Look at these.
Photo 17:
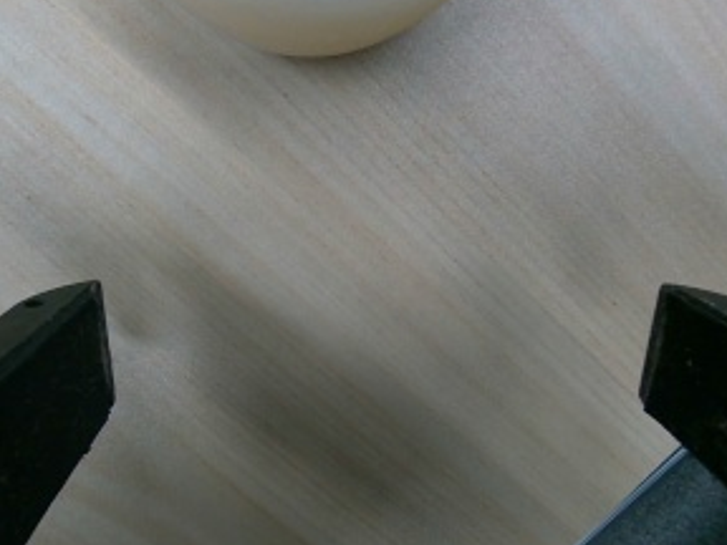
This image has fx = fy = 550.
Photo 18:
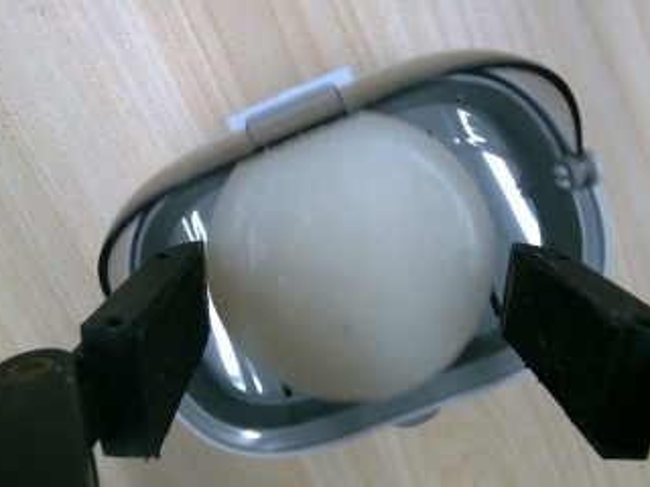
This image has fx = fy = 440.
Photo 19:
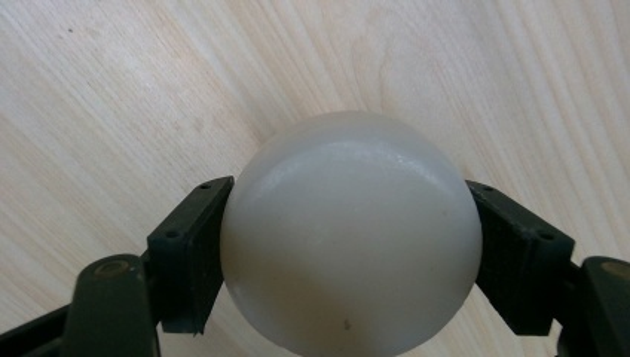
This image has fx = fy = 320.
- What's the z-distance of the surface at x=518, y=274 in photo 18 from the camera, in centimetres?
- 9.3 cm or so.
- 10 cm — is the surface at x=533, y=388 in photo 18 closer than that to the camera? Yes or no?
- No
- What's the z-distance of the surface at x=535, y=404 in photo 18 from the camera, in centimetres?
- Maybe 18.2 cm.
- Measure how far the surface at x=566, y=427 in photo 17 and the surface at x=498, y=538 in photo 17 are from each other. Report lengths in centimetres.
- They're about 3.3 cm apart.
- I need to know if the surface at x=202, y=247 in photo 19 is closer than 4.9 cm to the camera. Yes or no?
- No
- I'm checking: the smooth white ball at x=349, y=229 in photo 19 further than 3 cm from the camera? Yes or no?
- Yes
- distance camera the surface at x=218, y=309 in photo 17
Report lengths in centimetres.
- It's roughly 11.2 cm from the lens.
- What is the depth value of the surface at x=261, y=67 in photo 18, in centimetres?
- Around 15.1 cm.
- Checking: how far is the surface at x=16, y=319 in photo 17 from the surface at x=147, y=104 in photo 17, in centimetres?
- Best guess: 4.8 cm.
